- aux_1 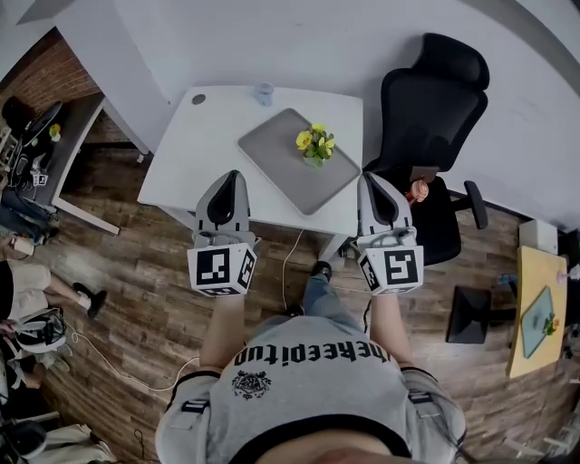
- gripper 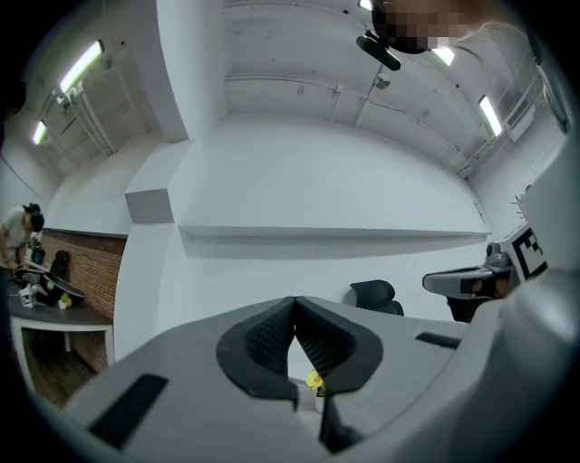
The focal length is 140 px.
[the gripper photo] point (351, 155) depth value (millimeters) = 1211
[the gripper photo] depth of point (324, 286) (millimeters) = 807
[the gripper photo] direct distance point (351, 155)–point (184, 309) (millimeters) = 1844
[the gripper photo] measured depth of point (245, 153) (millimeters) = 1025
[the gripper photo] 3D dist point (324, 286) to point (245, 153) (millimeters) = 1172
